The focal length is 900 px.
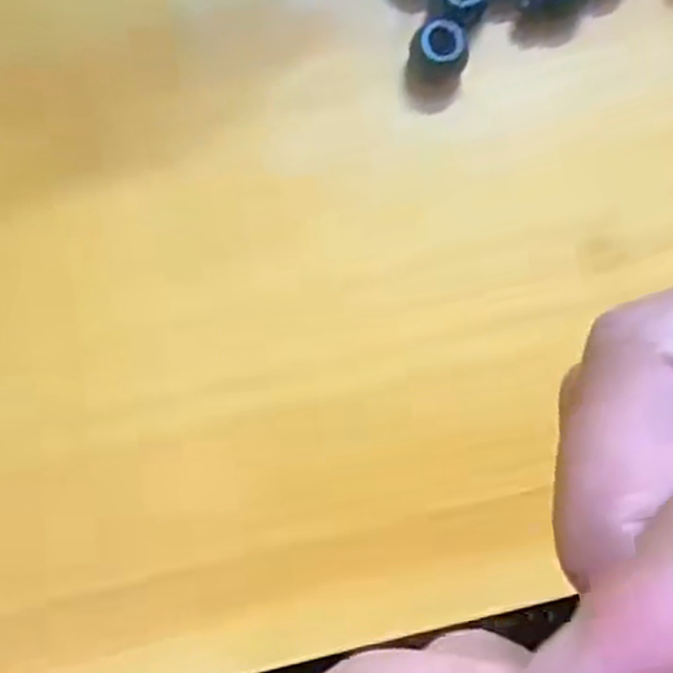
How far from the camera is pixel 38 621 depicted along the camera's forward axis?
276mm

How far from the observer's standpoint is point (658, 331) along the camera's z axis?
118 millimetres

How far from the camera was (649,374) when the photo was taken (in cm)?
11.7

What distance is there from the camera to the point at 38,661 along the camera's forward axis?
27.6 cm

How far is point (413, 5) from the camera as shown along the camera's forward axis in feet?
0.833
